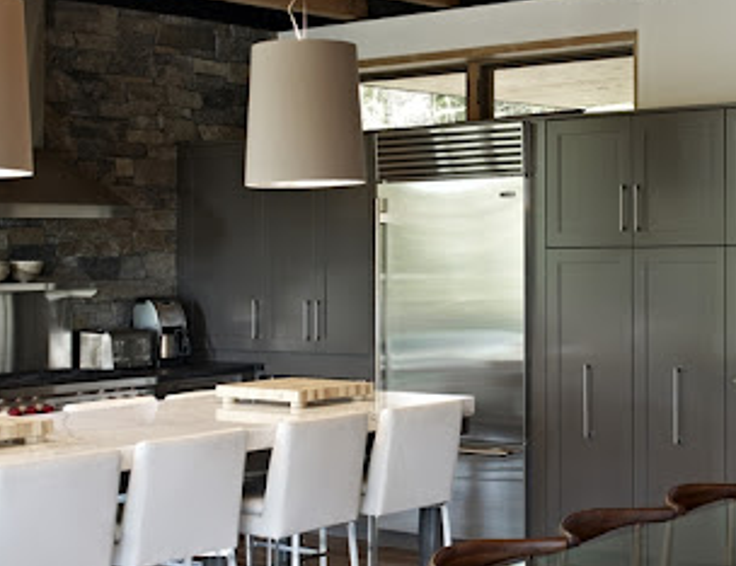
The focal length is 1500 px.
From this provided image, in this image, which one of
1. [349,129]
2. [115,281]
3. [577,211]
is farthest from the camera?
[115,281]

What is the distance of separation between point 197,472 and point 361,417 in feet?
2.71

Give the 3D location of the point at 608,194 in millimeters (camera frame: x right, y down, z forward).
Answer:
(1106, -406, 6853)

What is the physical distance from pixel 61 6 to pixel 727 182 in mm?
3609

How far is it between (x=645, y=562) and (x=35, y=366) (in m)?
4.93

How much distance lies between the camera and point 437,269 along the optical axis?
24.5 ft

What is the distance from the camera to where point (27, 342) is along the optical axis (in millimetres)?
7865

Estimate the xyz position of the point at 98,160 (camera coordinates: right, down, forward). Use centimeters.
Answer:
(-143, -65, 814)

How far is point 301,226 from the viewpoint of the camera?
8.06m

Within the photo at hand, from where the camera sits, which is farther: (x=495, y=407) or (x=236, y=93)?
(x=236, y=93)

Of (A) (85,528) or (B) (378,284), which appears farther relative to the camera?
(B) (378,284)

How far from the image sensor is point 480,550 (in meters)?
3.79

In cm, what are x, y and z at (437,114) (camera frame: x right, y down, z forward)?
(39, -94, 837)

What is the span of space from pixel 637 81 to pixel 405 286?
1542 mm

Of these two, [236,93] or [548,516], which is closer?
[548,516]

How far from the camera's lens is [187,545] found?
190 inches

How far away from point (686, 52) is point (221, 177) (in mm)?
2712

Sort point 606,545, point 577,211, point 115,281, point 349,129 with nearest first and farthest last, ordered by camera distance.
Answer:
point 606,545, point 349,129, point 577,211, point 115,281

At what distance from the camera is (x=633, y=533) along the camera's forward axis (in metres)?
4.01

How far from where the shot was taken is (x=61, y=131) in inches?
312

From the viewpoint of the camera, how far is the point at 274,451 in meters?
5.19

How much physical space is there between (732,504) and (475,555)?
1.05 metres

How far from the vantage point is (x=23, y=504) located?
4.24 m
